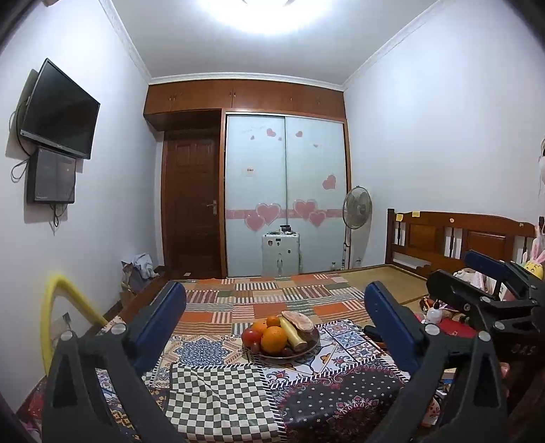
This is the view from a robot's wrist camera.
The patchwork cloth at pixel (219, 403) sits 10.8 in from the camera.
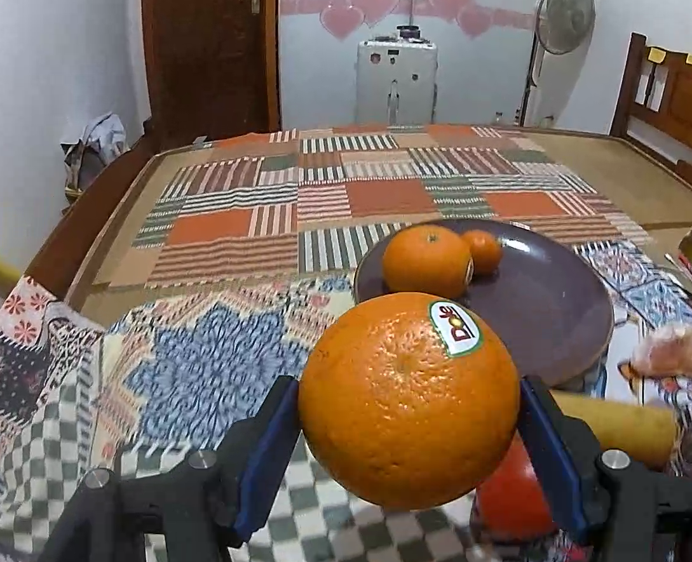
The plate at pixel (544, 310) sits 10.7 in from the camera.
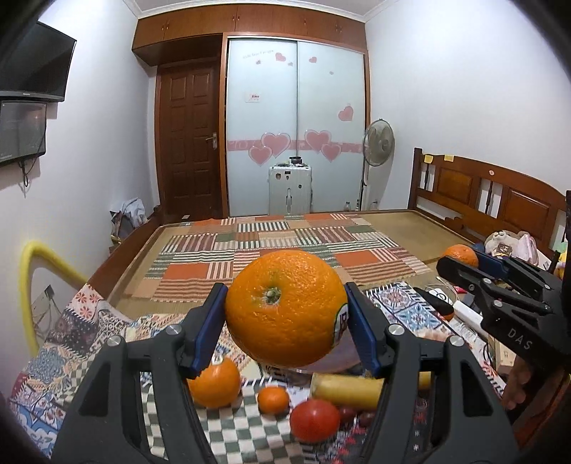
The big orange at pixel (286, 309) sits 3.4 in from the camera.
